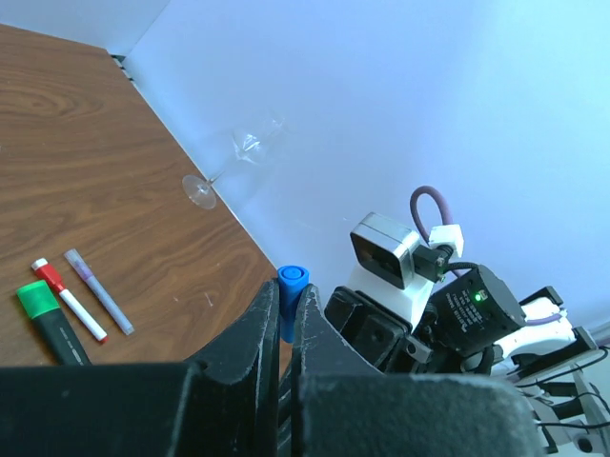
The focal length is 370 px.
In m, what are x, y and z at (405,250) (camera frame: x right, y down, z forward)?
(0.058, 0.012, 0.228)

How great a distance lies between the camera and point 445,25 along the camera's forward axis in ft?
2.091

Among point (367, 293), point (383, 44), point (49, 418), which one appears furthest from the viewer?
point (383, 44)

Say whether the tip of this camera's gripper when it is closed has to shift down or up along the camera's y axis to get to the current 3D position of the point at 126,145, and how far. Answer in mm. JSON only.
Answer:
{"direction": "up", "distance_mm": 173}

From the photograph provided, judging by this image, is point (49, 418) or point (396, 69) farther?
point (396, 69)

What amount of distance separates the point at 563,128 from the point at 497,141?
0.105m

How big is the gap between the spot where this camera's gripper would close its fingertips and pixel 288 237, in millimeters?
688

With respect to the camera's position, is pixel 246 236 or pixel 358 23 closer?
pixel 358 23

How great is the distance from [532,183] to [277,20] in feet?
1.862

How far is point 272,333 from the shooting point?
0.100m

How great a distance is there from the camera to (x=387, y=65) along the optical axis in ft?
2.235

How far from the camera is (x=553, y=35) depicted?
1.958 feet

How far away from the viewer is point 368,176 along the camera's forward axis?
74.8 centimetres

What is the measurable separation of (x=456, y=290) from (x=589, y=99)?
0.535m

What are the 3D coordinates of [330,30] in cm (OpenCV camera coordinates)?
(3.6, -37.7, 69.4)

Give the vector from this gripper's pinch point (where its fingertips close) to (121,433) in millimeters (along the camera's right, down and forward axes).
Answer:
(-13, -2, -108)

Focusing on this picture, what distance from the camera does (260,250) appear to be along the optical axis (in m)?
0.785

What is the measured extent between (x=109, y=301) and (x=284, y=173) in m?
0.457

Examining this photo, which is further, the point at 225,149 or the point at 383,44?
the point at 225,149

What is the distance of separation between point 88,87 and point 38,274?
40.3cm

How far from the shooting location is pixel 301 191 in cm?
79.7

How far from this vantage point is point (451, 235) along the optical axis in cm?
23.7

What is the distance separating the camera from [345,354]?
0.083 meters

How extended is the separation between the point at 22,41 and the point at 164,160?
26.9 centimetres

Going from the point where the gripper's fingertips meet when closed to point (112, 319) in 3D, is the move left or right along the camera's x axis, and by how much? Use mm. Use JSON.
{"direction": "left", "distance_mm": 224}

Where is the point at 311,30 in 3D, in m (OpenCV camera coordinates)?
(0.000, -0.383, 0.703)

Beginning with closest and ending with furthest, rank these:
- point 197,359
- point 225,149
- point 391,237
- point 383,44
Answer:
1. point 197,359
2. point 391,237
3. point 383,44
4. point 225,149
